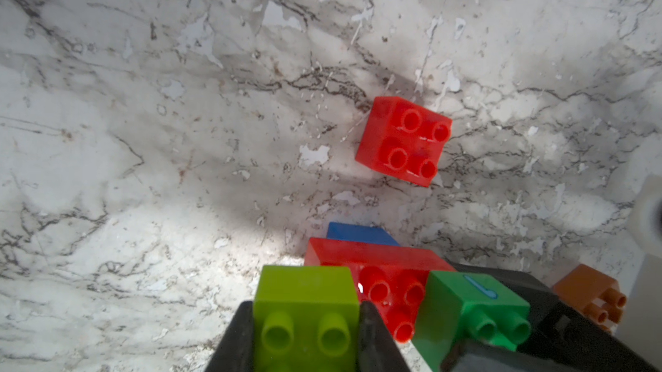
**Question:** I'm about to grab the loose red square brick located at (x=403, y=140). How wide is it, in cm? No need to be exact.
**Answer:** The loose red square brick located at (x=403, y=140): about 4cm.

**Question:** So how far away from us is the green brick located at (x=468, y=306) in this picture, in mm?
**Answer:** Roughly 97mm.

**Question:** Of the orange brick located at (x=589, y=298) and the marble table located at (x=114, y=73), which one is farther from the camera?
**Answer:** That would be the orange brick.

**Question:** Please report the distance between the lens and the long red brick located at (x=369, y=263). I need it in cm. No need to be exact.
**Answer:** The long red brick located at (x=369, y=263) sits about 11cm away.

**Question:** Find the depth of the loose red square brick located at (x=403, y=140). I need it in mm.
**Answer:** Estimated at 124mm.

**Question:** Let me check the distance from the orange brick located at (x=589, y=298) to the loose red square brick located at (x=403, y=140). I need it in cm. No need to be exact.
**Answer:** Around 17cm, point to point.

